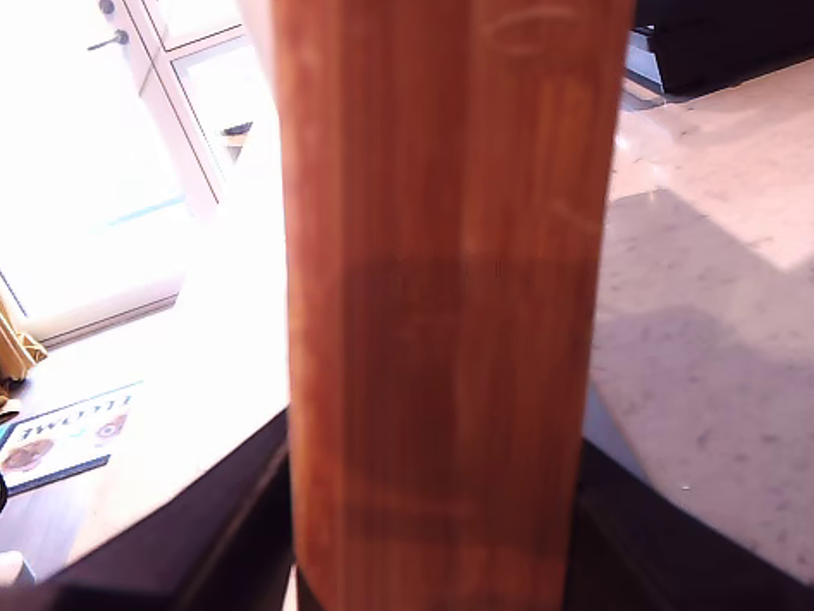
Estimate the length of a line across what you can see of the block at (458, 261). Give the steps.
Physical size: about 3.6 cm
Edges: (288, 261), (599, 261)
Apparent size = 599 - 288 = 311 px
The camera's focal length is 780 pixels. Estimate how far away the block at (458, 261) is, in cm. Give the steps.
Depth = focal length * physical size / apparent size = 780 * 3.6 / 311 = 9.0 cm
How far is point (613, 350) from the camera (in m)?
0.354
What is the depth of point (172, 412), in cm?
43.4
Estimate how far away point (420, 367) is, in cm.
9.5
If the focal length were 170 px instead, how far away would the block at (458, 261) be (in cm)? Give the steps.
Depth = focal length * physical size / apparent size = 170 * 3.6 / 311 = 2.0 cm
